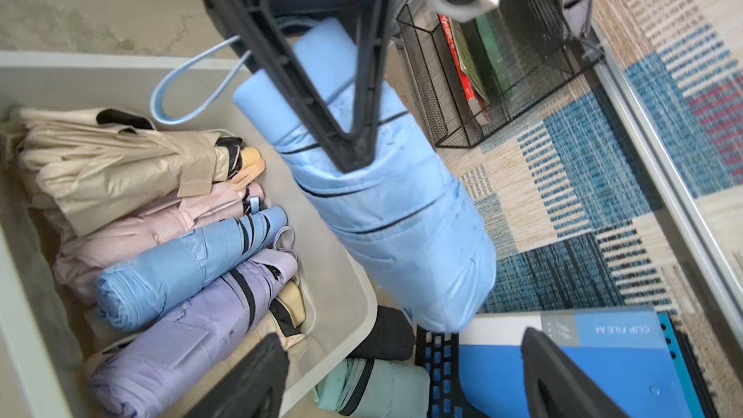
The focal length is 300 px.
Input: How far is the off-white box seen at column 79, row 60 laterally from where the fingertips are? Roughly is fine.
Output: 10 inches to the left
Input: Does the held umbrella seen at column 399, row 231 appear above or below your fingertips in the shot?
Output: above
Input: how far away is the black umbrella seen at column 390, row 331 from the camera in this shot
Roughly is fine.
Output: 17 inches
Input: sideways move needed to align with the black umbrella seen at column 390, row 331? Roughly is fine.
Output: 1 inch to the left
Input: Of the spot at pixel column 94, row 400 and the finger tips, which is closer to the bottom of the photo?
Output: the spot at pixel column 94, row 400
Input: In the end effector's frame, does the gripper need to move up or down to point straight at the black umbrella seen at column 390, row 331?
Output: down
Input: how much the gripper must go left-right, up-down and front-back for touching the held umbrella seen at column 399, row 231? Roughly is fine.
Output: 0 inches to the left; 0 inches up; 2 inches forward
